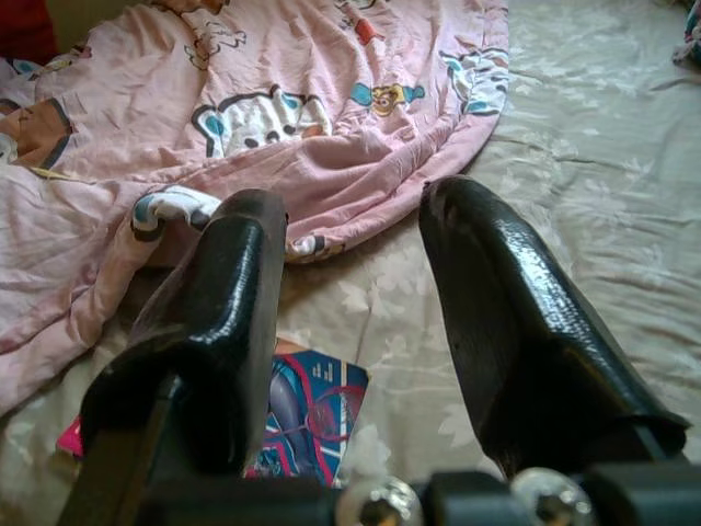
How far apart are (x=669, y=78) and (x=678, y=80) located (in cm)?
1.3

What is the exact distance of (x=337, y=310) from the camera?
16.72 inches

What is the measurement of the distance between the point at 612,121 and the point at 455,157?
299mm

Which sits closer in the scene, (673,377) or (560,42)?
(673,377)

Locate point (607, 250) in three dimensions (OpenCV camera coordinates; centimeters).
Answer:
(29.3, -1.0, 49.8)

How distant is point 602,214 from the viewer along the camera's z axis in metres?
0.535

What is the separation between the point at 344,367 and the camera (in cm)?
37.2

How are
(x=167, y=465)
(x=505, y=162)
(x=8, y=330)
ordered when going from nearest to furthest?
(x=167, y=465) → (x=8, y=330) → (x=505, y=162)

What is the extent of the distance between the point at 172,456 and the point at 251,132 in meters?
0.556

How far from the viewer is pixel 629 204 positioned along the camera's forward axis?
54.7cm

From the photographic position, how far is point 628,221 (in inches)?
20.78

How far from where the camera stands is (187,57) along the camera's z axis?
2.204ft

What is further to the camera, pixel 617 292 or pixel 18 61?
pixel 18 61

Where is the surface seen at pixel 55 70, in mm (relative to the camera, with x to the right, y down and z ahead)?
(-418, -268, 624)

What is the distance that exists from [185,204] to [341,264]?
163 millimetres

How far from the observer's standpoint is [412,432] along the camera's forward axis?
0.360 meters

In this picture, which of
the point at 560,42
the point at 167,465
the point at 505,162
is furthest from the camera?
the point at 560,42

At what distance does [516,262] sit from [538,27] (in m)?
0.952

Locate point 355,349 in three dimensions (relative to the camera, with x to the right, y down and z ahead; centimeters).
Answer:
(0.5, 8.1, 40.1)

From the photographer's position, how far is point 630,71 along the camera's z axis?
2.461 ft

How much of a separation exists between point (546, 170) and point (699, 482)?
58.7 centimetres

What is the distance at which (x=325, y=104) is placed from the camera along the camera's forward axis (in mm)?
603

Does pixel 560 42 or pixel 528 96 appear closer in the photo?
pixel 528 96
